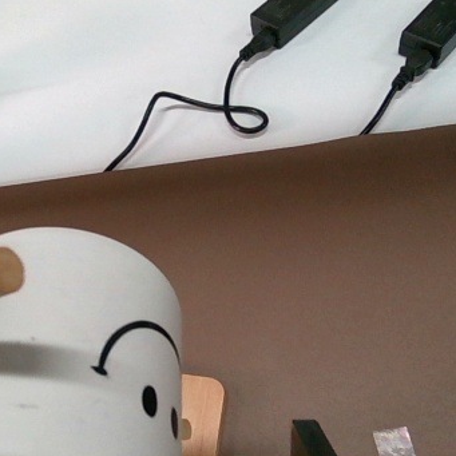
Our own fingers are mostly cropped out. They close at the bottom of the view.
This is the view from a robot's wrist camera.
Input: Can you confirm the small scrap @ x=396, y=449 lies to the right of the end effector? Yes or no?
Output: Yes.
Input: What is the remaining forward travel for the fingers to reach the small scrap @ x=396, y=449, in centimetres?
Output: The small scrap @ x=396, y=449 is 19.2 centimetres ahead.
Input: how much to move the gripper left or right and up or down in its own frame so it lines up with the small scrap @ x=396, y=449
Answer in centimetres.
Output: Move 16.8 centimetres right and 10.5 centimetres down.
